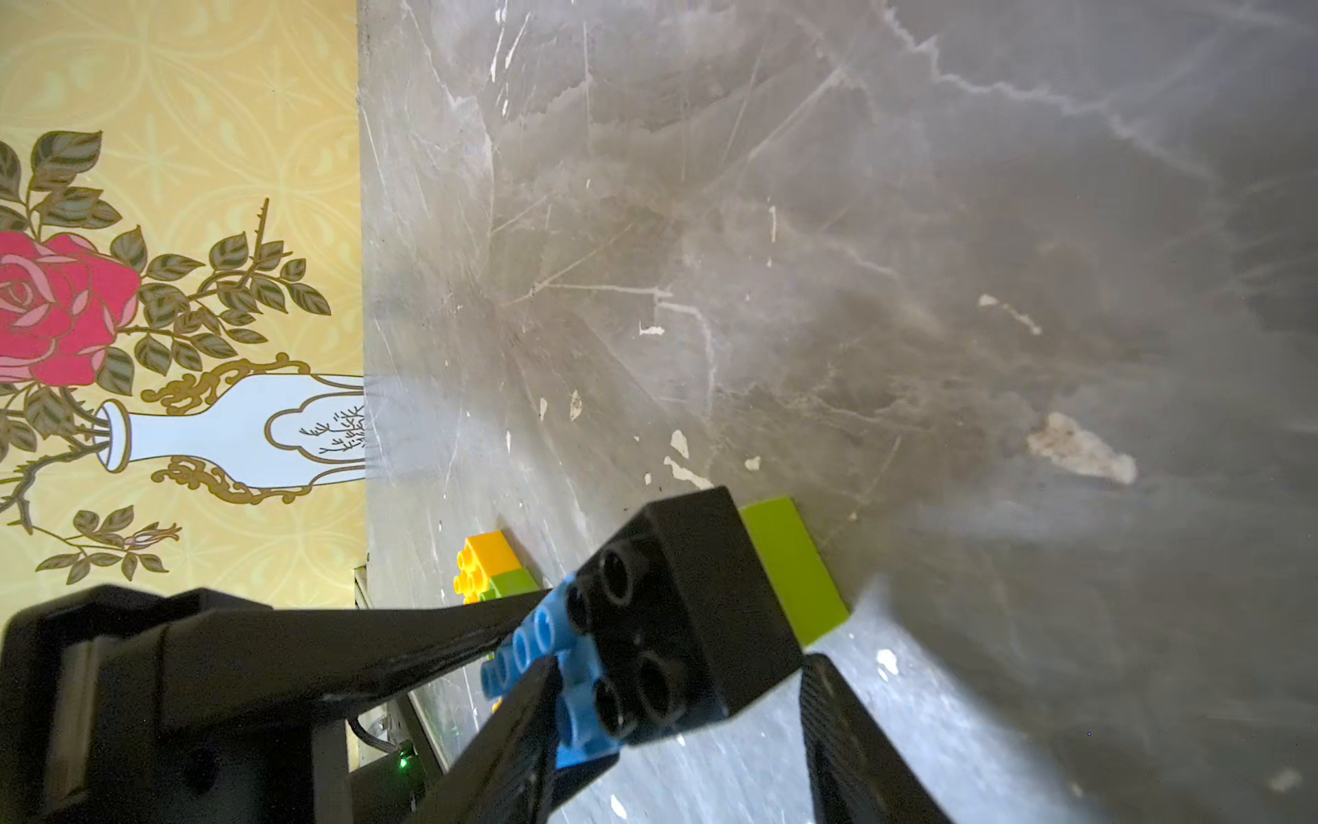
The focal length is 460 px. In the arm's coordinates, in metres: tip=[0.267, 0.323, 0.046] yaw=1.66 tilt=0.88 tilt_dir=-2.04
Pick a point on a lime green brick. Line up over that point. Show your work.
Lime green brick: pixel (784, 547)
Going straight down, the gripper lands at: (792, 611)
Offset right in the image ≈ 0.006 m
Offset up in the image ≈ 0.021 m
Image right, in the arm's axes = (cos(yaw), sin(yaw)) = (cos(1.66), sin(1.66)) = (-0.089, 0.996)
Image up, in the arm's axes = (-sin(yaw), cos(yaw)) = (-0.996, -0.089)
Move = offset right × image right + offset up × image up = 0.006 × (-0.089, 0.996) + 0.021 × (-0.996, -0.089) = (-0.021, 0.004) m
Target = tip + move = (0.267, 0.323) + (-0.021, 0.004) = (0.246, 0.327) m
Distance to move = √((-0.021)² + 0.004²) = 0.021 m
Lined up to begin with (within 0.02 m)? 0.021 ≥ 0.02, so no
